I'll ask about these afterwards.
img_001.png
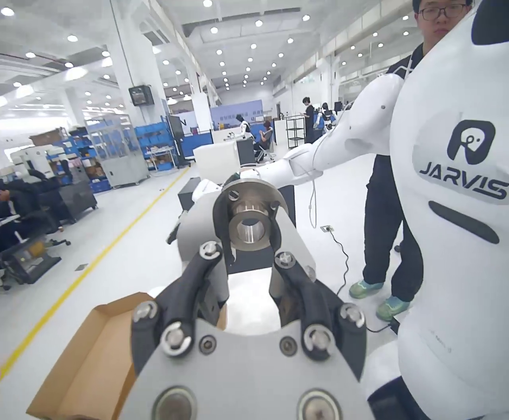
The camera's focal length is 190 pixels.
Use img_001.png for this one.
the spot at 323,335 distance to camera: 0.2 ft
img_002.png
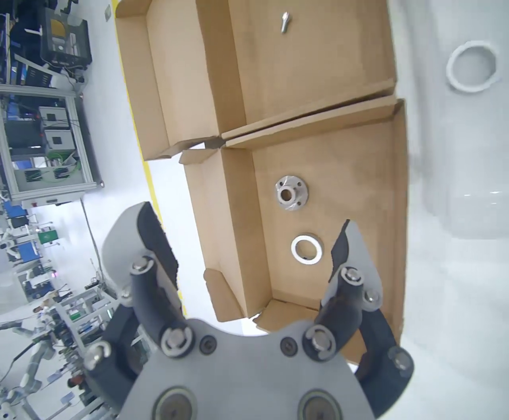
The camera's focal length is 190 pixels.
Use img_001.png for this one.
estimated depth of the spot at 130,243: 8.2 ft
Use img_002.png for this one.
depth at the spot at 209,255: 1.7 ft
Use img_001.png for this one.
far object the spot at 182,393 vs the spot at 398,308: the spot at 398,308
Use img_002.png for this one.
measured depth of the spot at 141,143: 1.4 ft
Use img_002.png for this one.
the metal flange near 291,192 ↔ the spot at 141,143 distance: 1.1 ft
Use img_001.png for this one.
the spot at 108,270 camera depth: 6.7 ft
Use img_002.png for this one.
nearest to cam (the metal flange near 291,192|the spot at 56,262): the metal flange near 291,192
